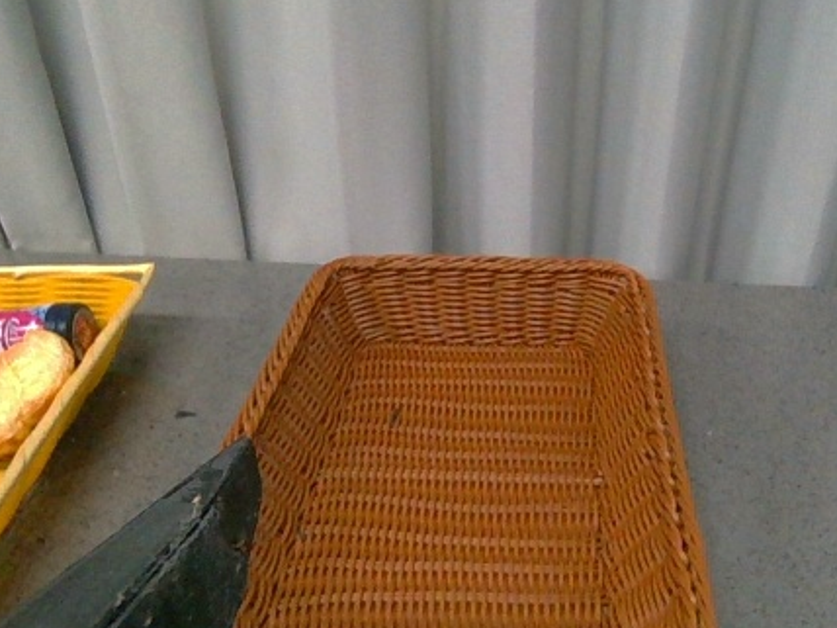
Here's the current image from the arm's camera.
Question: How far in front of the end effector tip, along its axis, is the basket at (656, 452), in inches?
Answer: approx. 9.5in

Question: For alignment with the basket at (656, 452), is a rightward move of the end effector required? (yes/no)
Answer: yes

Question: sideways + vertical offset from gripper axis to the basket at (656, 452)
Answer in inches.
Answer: right 2.9in / down 8.6in

